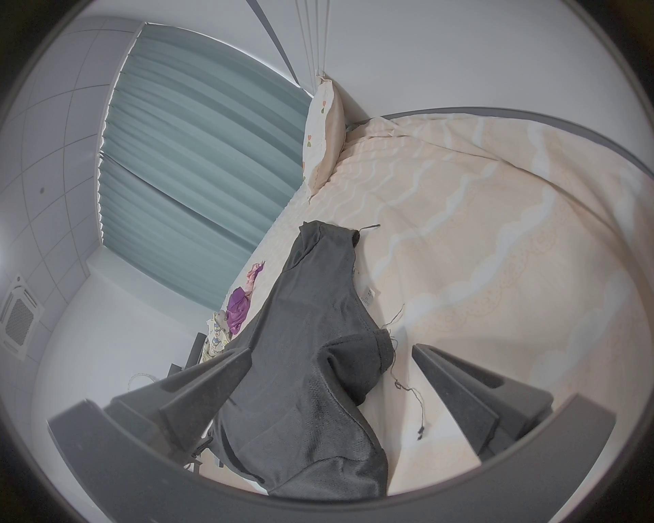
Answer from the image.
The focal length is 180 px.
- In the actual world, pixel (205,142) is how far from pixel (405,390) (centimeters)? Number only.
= 194
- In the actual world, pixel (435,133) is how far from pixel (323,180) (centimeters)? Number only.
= 44
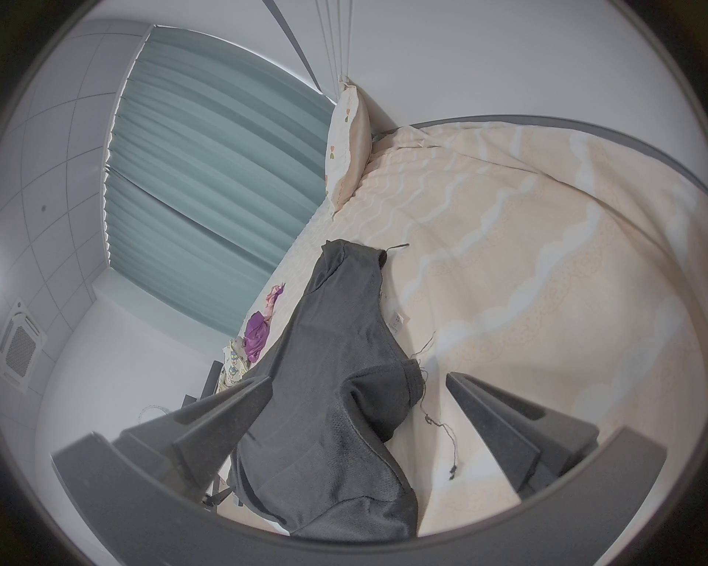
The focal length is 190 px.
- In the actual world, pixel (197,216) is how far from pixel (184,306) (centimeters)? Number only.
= 148
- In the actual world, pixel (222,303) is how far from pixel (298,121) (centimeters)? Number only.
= 218
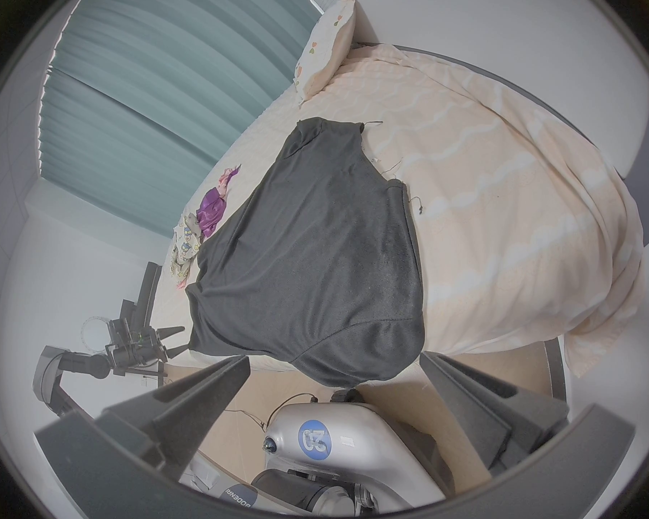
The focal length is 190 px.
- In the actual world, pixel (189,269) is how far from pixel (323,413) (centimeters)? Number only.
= 71
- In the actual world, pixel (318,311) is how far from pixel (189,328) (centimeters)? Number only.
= 53
